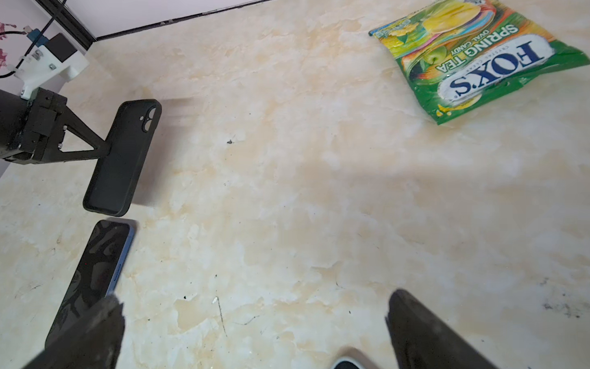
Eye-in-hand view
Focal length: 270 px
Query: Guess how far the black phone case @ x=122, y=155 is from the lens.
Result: about 32.8 centimetres
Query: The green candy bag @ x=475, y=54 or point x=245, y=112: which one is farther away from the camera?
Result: point x=245, y=112
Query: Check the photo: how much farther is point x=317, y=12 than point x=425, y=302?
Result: about 17.8 centimetres
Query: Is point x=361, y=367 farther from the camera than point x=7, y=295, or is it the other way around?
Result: point x=7, y=295
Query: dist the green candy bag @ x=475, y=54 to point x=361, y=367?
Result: about 28.7 centimetres
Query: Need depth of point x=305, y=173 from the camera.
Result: about 31.4 centimetres
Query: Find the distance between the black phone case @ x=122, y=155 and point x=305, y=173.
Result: about 23.8 centimetres
